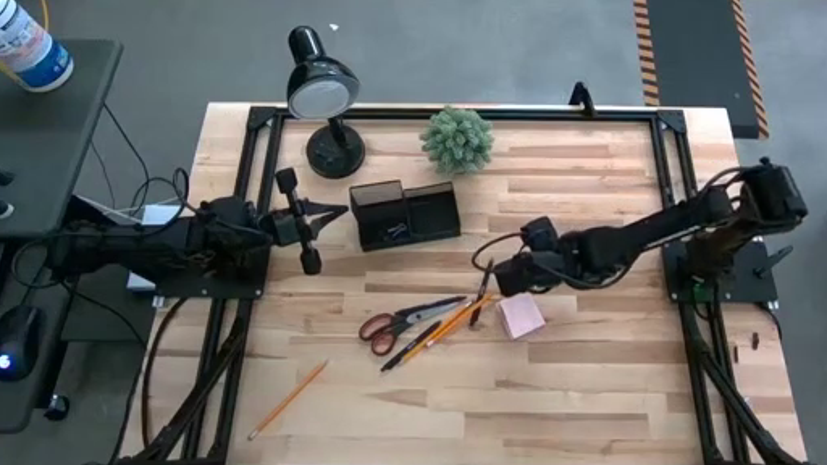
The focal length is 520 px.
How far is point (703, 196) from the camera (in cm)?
67.8
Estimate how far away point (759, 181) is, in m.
0.679
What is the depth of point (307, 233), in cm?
88.2
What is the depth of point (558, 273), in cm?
80.5
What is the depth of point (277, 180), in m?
0.856
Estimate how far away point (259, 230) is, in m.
0.857
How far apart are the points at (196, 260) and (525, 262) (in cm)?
53.4
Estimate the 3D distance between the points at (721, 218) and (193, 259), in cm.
79.0
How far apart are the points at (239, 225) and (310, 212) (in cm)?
12.3
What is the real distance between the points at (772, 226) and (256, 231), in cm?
76.6
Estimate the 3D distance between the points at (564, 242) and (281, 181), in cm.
47.3
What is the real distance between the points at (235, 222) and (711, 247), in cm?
77.3
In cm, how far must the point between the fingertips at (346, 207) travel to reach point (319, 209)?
4.9
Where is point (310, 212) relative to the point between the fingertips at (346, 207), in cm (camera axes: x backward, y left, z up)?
3.7, 5.3, -0.7
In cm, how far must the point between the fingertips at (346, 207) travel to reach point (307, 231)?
7.9
